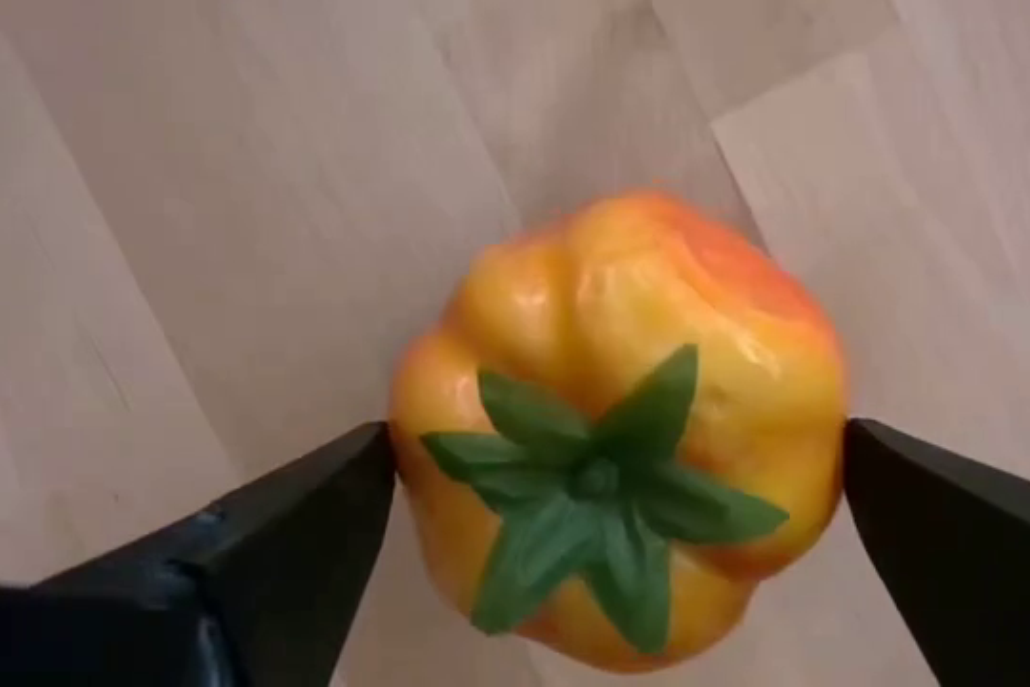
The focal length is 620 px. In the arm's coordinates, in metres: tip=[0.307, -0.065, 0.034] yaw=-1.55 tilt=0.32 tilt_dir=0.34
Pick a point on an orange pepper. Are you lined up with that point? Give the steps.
Orange pepper: at (622, 420)
Going straight down, the gripper lands at: (619, 451)
Error right in the picture ≈ 0.000 m
Error up in the picture ≈ 0.009 m
Picture right, in the arm's axes = (cos(yaw), sin(yaw)) = (cos(-1.55), sin(-1.55)) = (0.021, -1.000)
Picture up, in the arm's axes = (-sin(yaw), cos(yaw)) = (1.000, 0.021)
Move = error right × picture right + error up × picture up = 0.000 × (0.021, -1.000) + 0.009 × (1.000, 0.021) = (0.009, 0.000) m
Target = tip + move = (0.307, -0.065) + (0.009, 0.000) = (0.316, -0.065) m
Length of the move = √(0.009² + 0.000²) = 0.009 m
Lined up (within 0.02 m)? 0.009 < 0.02, so yes
